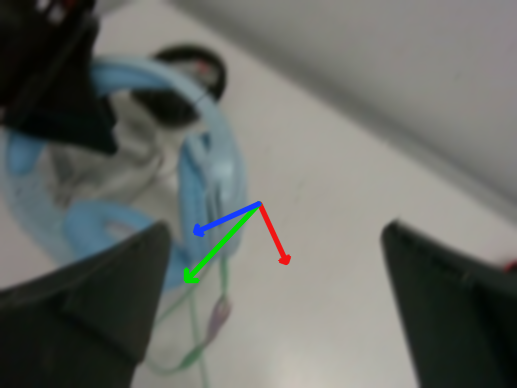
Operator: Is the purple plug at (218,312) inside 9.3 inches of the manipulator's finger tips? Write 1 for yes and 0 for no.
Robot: 0
